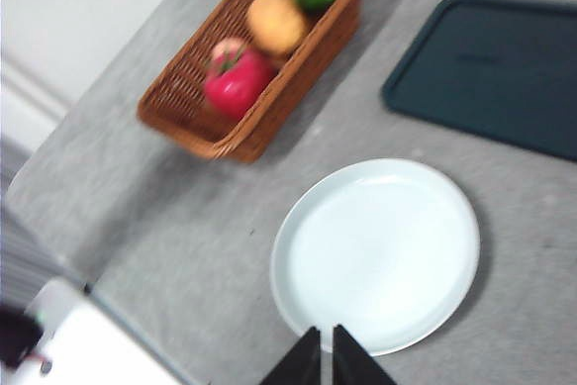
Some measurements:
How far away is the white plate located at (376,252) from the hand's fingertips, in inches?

10.9 inches

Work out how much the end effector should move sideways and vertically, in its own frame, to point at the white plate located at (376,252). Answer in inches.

right by 1.8 inches; down by 3.5 inches

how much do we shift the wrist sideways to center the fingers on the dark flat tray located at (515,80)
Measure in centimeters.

right by 17.7 centimeters

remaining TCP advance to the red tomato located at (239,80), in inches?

16.1 inches

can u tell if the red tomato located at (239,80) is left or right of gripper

left

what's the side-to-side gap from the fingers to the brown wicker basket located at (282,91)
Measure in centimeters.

left by 4.6 centimeters

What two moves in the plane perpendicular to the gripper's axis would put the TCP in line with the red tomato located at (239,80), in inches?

left by 3.7 inches; up by 2.0 inches

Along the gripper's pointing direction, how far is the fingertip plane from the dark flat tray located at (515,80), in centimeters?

33.5 centimeters

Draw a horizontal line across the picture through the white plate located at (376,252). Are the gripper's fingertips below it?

yes

